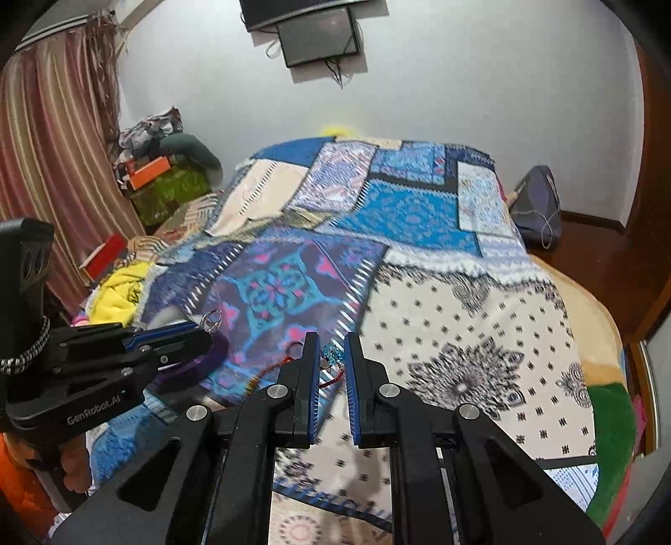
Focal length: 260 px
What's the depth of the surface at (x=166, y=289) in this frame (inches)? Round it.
The surface at (x=166, y=289) sits 14 in from the camera.
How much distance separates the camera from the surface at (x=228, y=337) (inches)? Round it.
The z-distance from the camera to the surface at (x=228, y=337) is 11 in.
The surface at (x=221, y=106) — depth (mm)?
The surface at (x=221, y=106) has a depth from the camera of 1308 mm.
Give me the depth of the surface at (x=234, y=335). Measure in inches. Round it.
The surface at (x=234, y=335) appears at a camera distance of 11 in.
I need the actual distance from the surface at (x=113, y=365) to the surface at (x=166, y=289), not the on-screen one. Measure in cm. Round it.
The surface at (x=113, y=365) and the surface at (x=166, y=289) are 29 cm apart.
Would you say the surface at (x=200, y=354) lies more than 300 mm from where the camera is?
No
